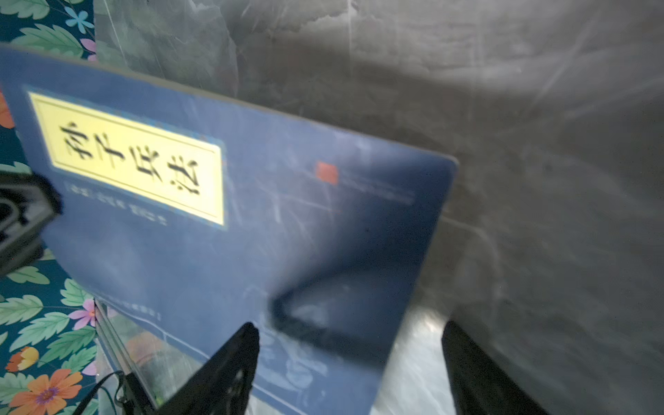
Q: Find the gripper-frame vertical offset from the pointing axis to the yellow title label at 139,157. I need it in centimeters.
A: 5.9 up
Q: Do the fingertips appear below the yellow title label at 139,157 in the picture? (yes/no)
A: Yes
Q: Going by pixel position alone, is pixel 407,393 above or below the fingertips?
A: Below
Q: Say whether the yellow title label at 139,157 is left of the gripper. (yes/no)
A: Yes
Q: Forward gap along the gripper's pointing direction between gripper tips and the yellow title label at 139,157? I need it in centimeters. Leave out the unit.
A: 3.2
